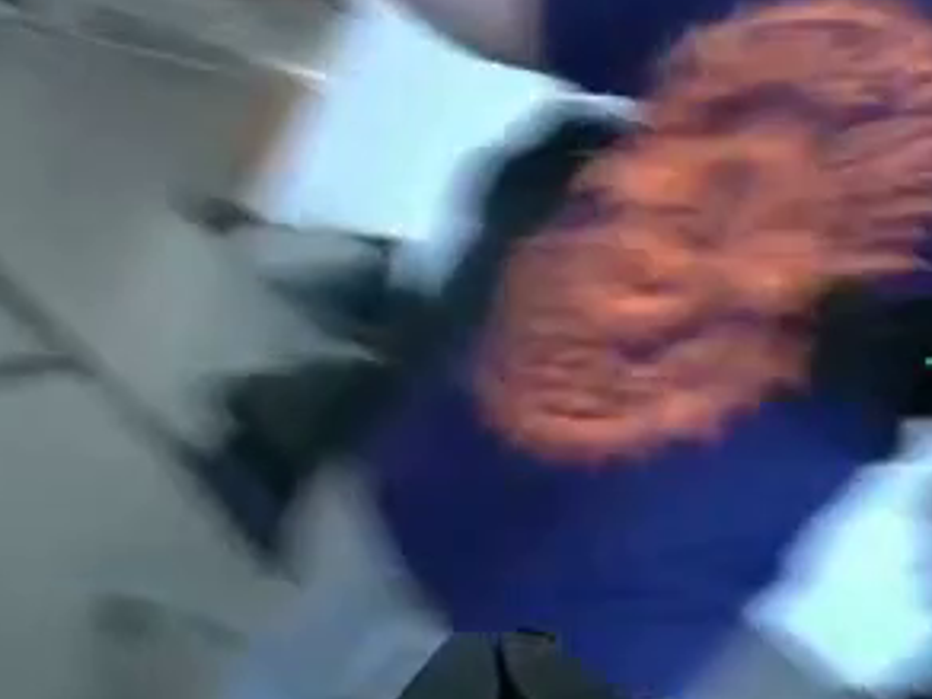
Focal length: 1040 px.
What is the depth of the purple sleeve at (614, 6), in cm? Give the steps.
Real span ≈ 11.3 cm
Endpoints: (544, 6), (687, 6)
Apparent span = 687 - 544 = 143 px
Distance from the camera = focal length · real span / apparent span = 1040 · 11.3 / 143 = 82.2 cm
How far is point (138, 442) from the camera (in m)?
2.361
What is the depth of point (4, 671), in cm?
165.1
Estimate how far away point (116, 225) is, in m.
3.220
